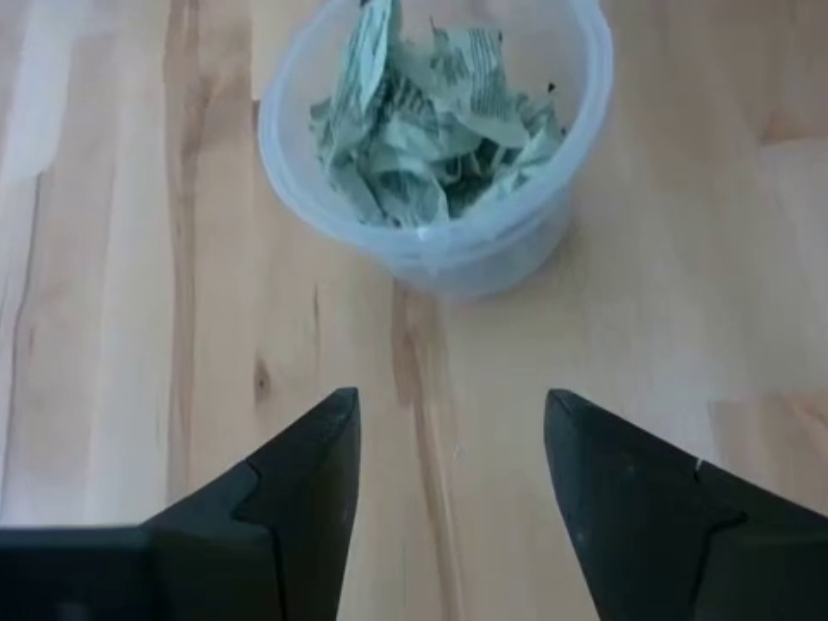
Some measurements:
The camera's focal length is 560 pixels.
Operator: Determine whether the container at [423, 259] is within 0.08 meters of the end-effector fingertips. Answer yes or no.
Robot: yes
